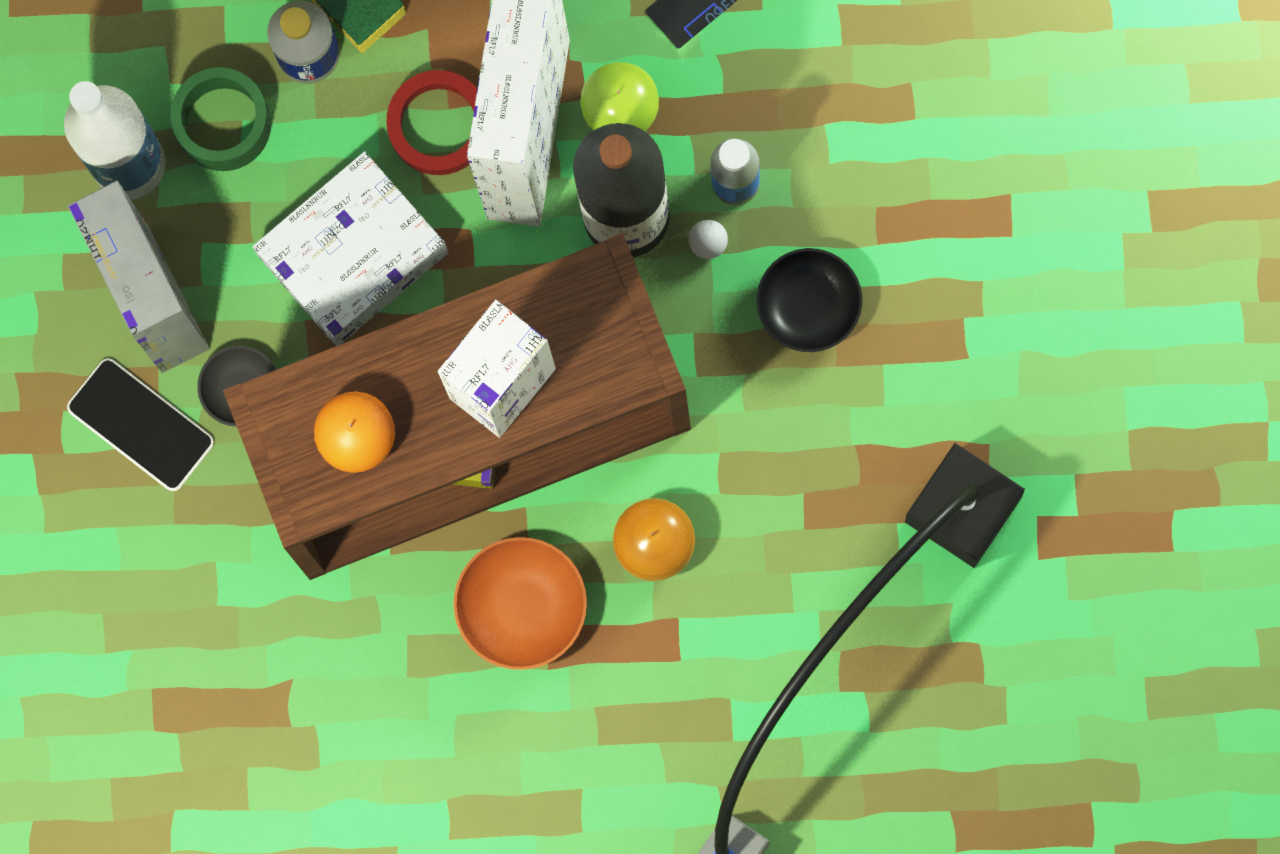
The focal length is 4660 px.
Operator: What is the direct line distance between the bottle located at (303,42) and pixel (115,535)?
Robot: 0.53 meters
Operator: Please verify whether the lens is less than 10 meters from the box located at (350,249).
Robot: yes
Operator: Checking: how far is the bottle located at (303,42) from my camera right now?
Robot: 4.68 meters
